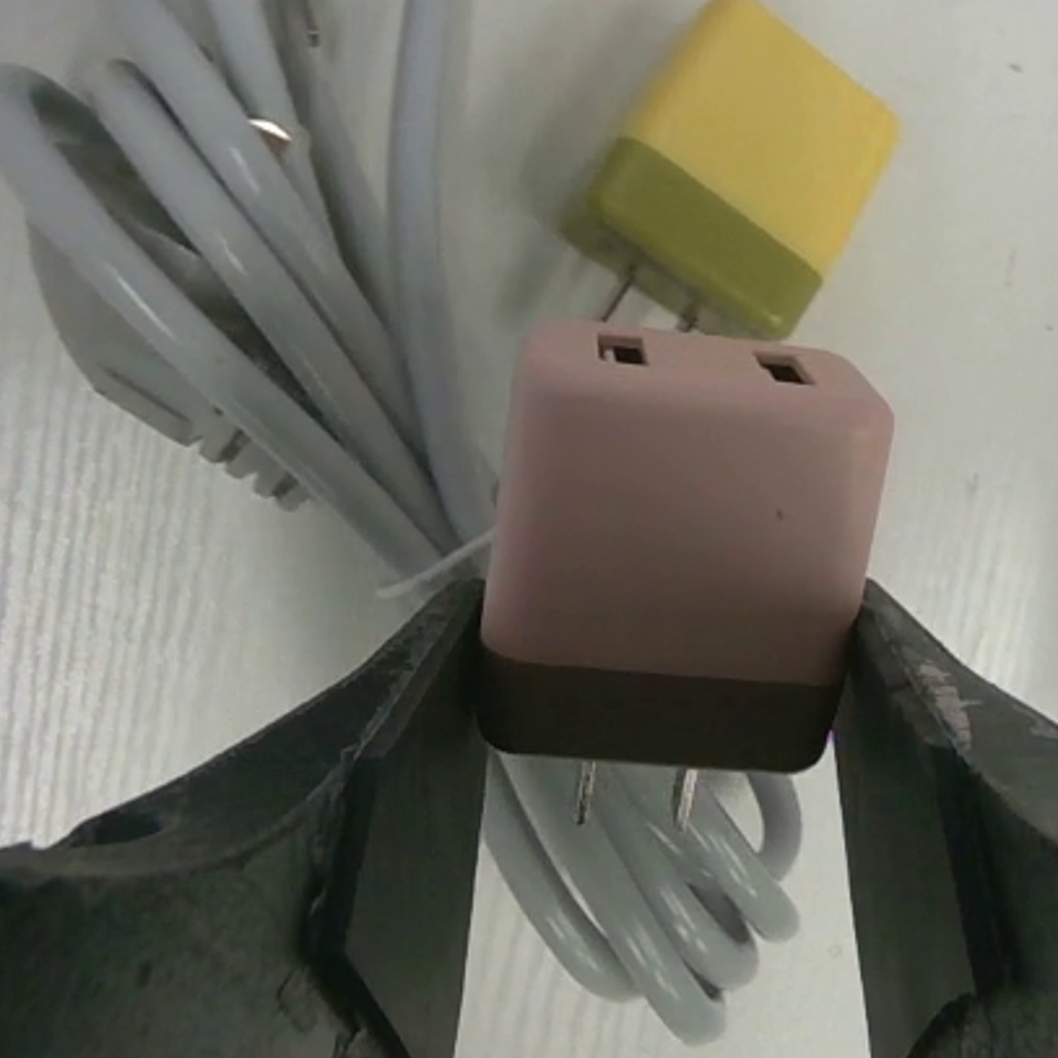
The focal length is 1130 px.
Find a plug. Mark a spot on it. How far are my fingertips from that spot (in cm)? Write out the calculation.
Where the fingertips would meet: pixel (666, 605), depth ~ 14.9 cm
Plug: pixel (697, 448), depth ~ 11.3 cm
Ahead = object depth - fingertip depth = 11.3 - 14.9 = -3.6 cm
Right of the fingertips ~ 0.4 cm
Down from the fingertips ~ -2.0 cm
Total distance = sqrt(ahead**2 + right**2 + down**2) = sqrt((-3.6)**2 + 0.4**2 + (-2.0)**2) = 4.1 cm
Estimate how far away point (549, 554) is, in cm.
11.5
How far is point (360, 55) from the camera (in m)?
0.184
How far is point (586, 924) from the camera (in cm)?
16.6
